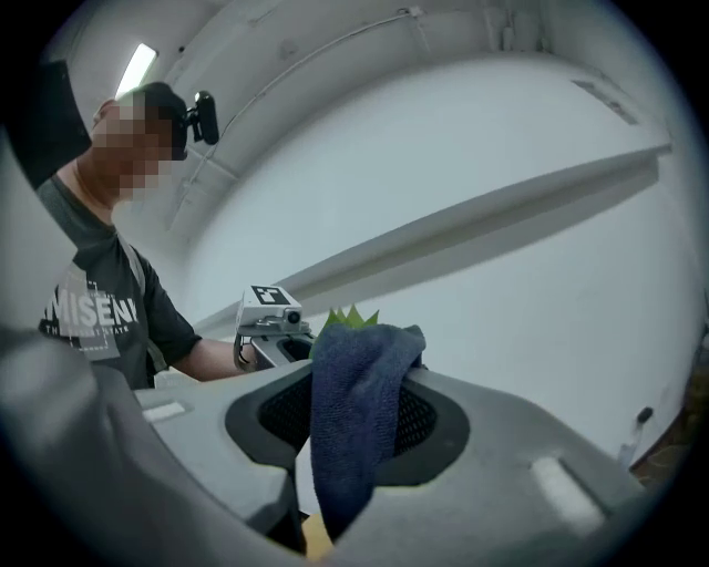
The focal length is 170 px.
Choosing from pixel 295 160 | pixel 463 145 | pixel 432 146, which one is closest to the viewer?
pixel 463 145

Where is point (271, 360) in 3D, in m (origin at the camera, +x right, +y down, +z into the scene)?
(-0.082, 0.080, 0.150)

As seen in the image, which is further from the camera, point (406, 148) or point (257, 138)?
point (257, 138)

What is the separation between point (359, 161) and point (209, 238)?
1.82 metres

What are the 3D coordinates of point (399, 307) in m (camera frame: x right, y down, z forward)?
(0.170, 0.097, 0.599)

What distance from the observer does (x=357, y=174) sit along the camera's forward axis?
2.134ft

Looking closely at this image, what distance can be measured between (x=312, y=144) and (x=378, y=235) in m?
0.95

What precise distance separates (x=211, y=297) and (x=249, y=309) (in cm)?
134.7

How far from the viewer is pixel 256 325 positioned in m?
0.19

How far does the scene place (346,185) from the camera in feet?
2.17

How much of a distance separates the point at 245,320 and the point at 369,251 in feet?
1.66

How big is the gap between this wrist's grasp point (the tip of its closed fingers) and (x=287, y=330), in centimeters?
13.3

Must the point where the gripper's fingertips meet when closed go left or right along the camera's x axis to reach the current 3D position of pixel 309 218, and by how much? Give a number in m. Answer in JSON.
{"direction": "left", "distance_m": 0.190}

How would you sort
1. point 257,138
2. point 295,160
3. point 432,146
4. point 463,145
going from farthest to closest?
point 257,138 → point 295,160 → point 432,146 → point 463,145

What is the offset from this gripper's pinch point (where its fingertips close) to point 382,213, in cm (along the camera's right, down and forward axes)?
(10.8, -28.6, 43.8)

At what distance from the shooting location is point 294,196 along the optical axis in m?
0.83

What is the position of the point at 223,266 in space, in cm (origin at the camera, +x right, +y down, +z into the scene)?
(-98.9, -11.1, 108.1)

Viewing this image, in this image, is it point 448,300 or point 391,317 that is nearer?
point 448,300

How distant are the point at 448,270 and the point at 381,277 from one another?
0.25m

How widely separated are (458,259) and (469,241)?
0.08 m

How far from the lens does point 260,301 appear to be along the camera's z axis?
20.6 cm

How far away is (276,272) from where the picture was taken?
732mm

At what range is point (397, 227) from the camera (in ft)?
1.67

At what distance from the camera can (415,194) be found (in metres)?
0.50

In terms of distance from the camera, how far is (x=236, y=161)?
144.4 cm

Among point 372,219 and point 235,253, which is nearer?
point 372,219

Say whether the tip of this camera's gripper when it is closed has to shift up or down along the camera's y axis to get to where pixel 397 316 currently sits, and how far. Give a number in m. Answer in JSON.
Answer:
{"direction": "down", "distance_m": 0.076}
